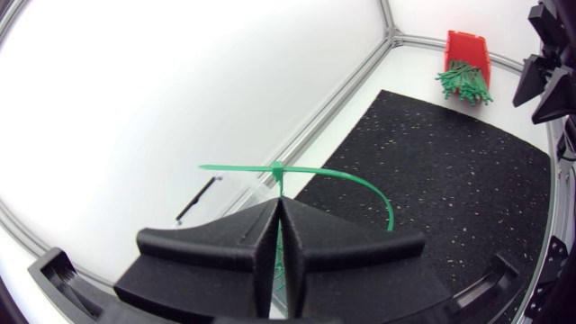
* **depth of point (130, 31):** 243 millimeters
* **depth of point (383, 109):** 496 millimeters
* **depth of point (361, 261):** 36 millimeters
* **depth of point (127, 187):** 329 millimeters
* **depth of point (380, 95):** 531 millimeters
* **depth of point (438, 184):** 307 millimeters
